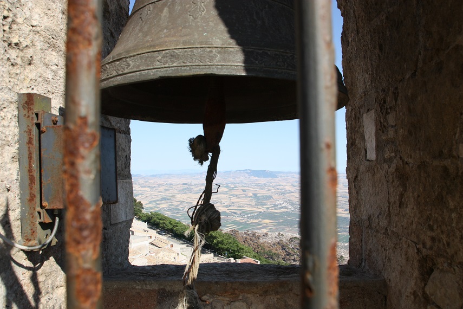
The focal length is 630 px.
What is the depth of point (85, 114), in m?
1.221
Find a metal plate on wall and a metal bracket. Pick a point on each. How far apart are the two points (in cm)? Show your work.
Metal plate on wall: at (52, 166), depth ≈ 185.3 cm
Metal bracket: at (38, 161), depth ≈ 185.6 cm
Offset across the image ≈ 4.3 cm
Depth offset = 185.6 - 185.3 = 0.3 cm
Total distance = sqrt(offset across the image^2 + depth offset^2) = sqrt(4.3^2 + 0.3^2) = 4.3 cm
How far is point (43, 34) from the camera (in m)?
1.948
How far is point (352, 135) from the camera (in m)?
2.449
